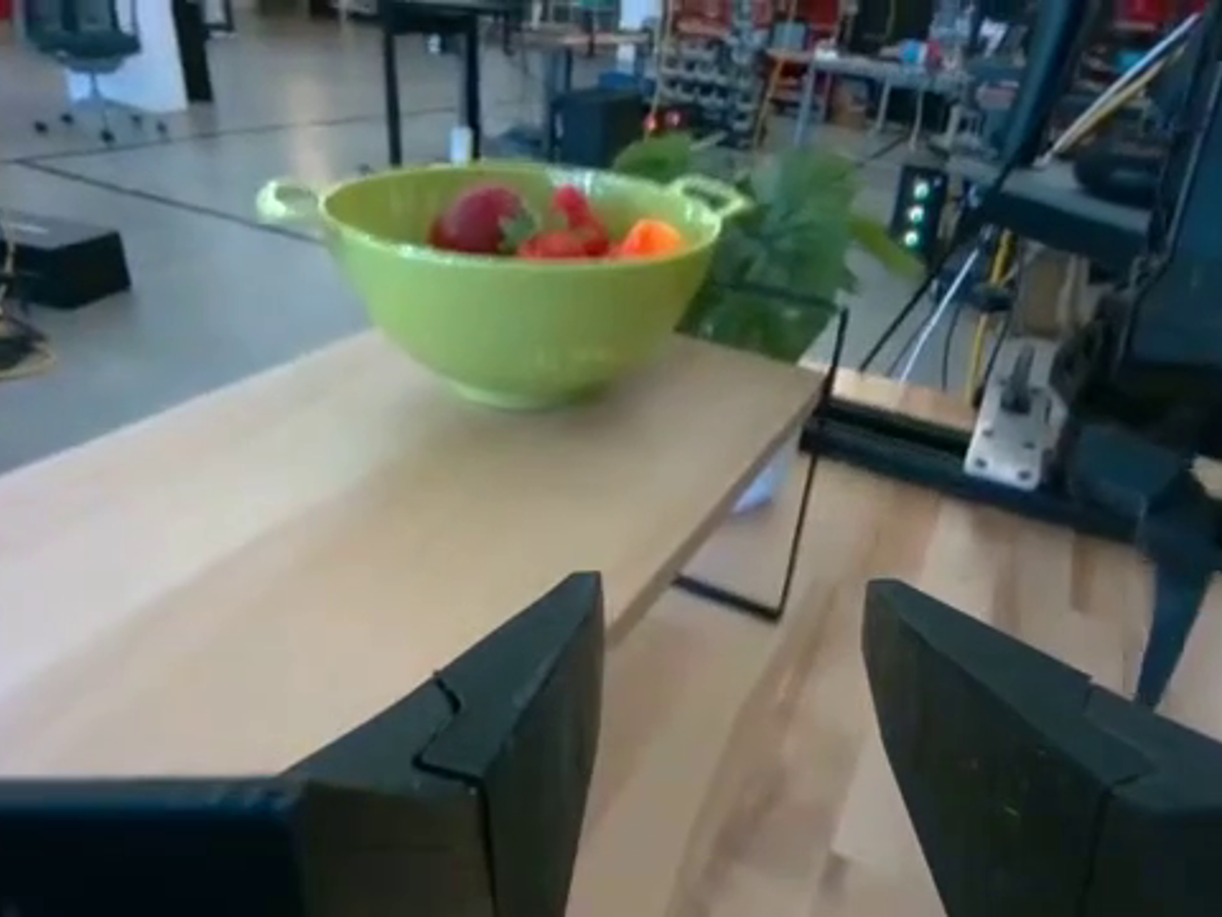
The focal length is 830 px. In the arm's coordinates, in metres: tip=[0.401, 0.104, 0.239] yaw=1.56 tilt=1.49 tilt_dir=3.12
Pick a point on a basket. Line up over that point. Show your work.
Basket: at (528, 268)
Going straight down, the gripper lands: below the picture
Gap right in the picture ≈ -0.054 m
Gap up in the picture ≈ 0.164 m
Picture right, in the arm's axes = (cos(yaw), sin(yaw)) = (cos(1.56), sin(1.56)) = (0.011, 1.000)
Picture up, in the arm's axes = (-sin(yaw), cos(yaw)) = (-1.000, 0.011)
Move = gap right * picture right + gap up * picture up = -0.054 * (0.011, 1.000) + 0.164 * (-1.000, 0.011) = (-0.165, -0.052) m
Goal = tip + move = (0.401, 0.104) + (-0.165, -0.052) = (0.236, 0.052) m
Distance to move = sqrt((-0.165)^2 + (-0.052)^2) = 0.173 m
Lined up before moving (within 0.02 m)? 0.173 >= 0.02, so no
